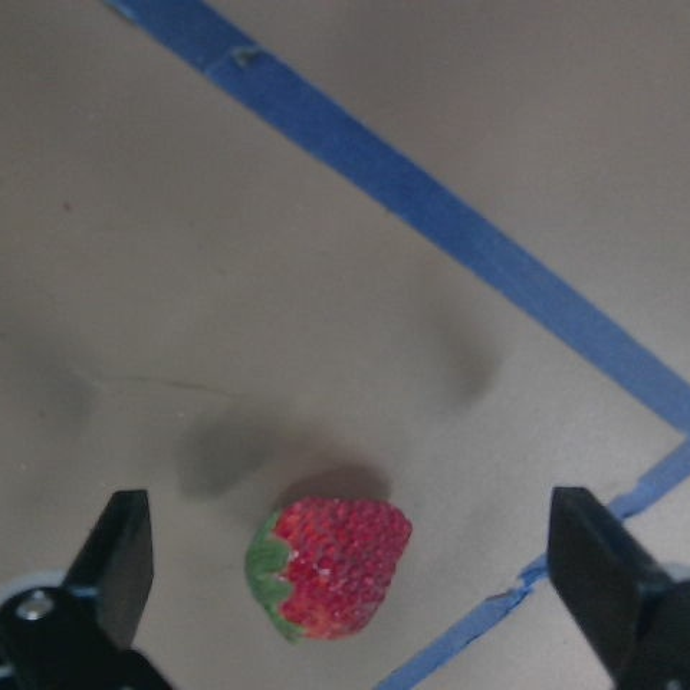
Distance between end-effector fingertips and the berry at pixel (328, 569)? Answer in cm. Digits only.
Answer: 2
